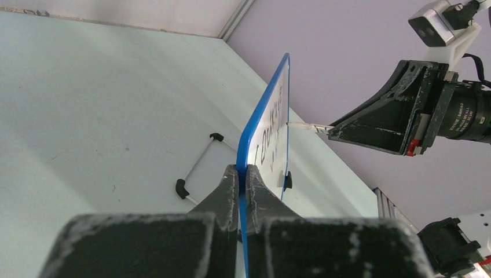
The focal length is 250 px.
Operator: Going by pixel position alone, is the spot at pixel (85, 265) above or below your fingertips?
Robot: Below.
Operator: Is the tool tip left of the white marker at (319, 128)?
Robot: Yes.
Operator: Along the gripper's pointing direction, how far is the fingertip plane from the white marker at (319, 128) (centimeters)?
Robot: 12.8 centimeters.
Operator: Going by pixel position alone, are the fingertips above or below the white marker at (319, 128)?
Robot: Below.
